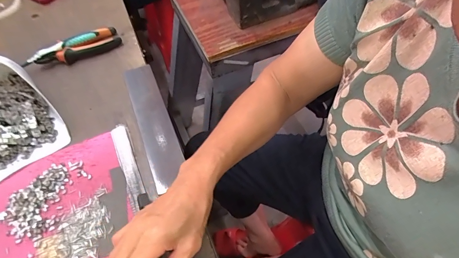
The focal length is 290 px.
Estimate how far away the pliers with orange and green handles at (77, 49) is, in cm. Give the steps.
Endpoints: (21, 67), (116, 33)
Physical span ≈ 19.0 cm
Span in the image = √((116 - 21)² + (67 - 33)²) = 101 px
Depth = focal length · physical span / span in the image = 290 · 19.0 / 101 = 54.6 cm
